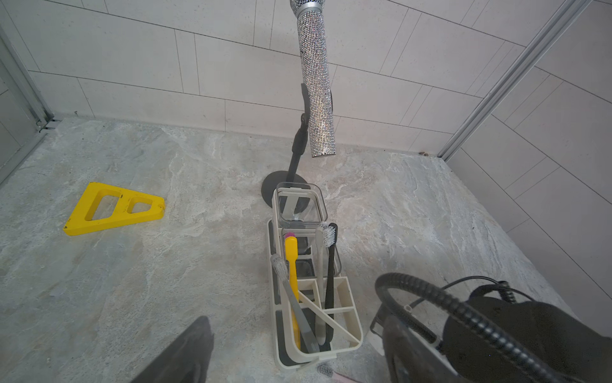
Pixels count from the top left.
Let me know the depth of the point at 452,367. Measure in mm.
160 millimetres.
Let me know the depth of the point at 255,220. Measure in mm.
416 millimetres.
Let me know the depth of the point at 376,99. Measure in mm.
605 millimetres.
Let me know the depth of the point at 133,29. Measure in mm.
414 millimetres.
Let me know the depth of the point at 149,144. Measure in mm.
473 millimetres.
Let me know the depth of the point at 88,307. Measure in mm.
275 millimetres.
